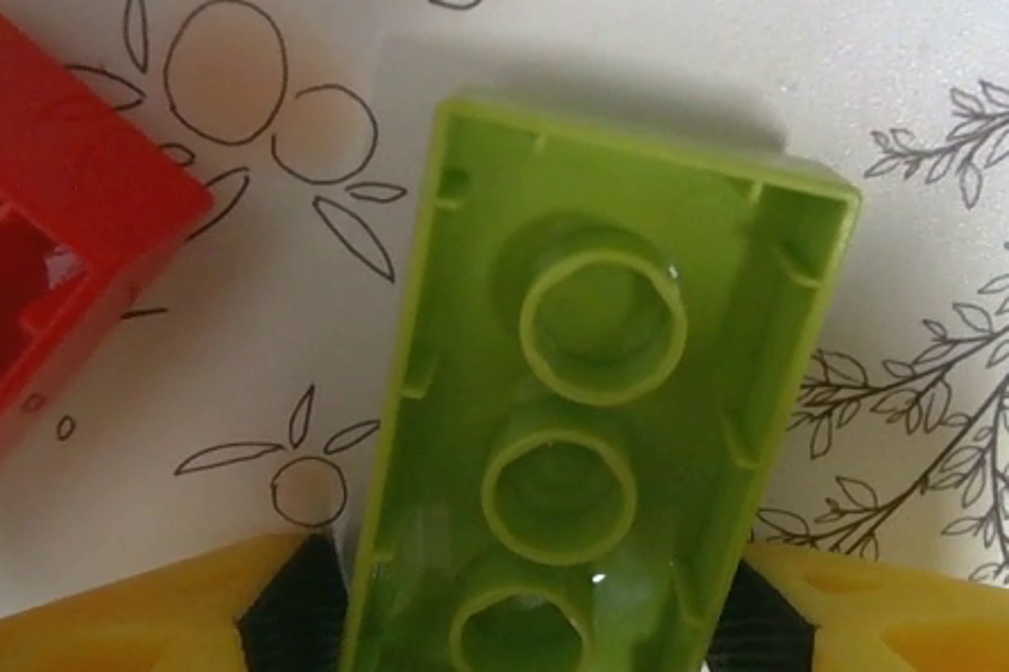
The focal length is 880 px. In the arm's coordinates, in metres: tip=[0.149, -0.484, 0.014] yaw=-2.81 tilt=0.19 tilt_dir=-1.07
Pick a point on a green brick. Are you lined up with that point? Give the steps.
Green brick: at (618, 295)
Where the gripper would land: (549, 568)
Gap right in the picture ≈ 0.007 m
Gap up in the picture ≈ 0.033 m
Picture right, in the arm's axes = (cos(yaw), sin(yaw)) = (cos(-2.81), sin(-2.81)) = (-0.946, -0.326)
Picture up, in the arm's axes = (-sin(yaw), cos(yaw)) = (0.326, -0.946)
Move = gap right × picture right + gap up × picture up = 0.007 × (-0.946, -0.326) + 0.033 × (0.326, -0.946) = (0.004, -0.034) m
Goal = tip + move = (0.149, -0.484) + (0.004, -0.034) = (0.153, -0.518) m
Distance to move = √(0.004² + (-0.034)²) = 0.034 m
Lined up (within 0.02 m)? 0.034 ≥ 0.02, so no
